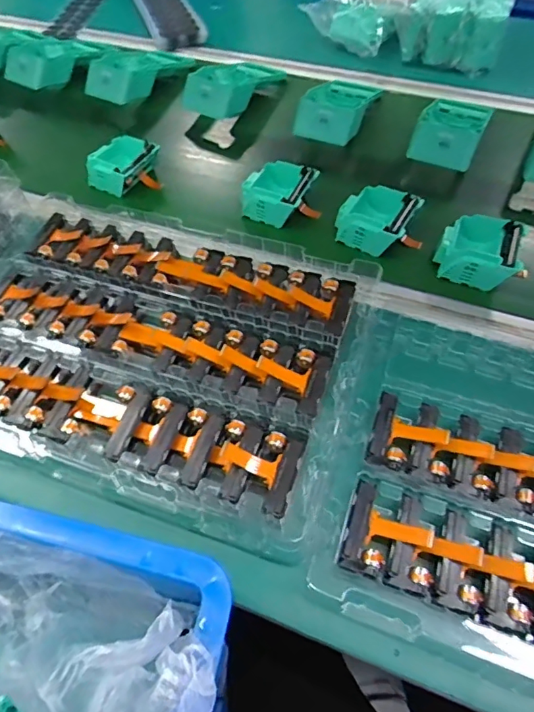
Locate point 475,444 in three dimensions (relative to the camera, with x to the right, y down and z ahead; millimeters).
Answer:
(166, 70, 398)

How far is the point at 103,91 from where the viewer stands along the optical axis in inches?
29.45

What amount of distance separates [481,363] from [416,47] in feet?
2.20

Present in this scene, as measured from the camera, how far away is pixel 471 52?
2.772 feet

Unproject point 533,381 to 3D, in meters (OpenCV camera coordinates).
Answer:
(0.245, 0.023, 0.461)

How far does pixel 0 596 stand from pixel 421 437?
36.2cm

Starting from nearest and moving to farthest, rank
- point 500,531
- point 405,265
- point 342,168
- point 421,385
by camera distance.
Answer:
point 500,531 → point 421,385 → point 405,265 → point 342,168

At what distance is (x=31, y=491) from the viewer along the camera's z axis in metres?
0.43

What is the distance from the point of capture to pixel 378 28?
0.84 metres

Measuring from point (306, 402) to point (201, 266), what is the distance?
0.18 m

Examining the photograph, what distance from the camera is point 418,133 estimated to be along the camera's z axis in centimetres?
66.4

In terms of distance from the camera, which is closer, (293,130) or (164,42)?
(293,130)

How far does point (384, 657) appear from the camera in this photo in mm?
342

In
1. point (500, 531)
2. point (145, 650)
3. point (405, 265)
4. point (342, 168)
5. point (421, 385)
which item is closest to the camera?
point (145, 650)

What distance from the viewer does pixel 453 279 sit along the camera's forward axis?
21.41 inches

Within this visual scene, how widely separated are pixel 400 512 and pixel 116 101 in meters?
0.71

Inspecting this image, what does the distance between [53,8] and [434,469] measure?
58.46 inches

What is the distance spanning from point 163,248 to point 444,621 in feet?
1.33

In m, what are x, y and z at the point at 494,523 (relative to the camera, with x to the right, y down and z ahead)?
(0.169, 0.124, 0.372)

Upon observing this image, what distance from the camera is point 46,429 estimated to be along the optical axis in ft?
1.31

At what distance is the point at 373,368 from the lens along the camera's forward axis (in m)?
0.45

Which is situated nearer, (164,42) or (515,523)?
(515,523)
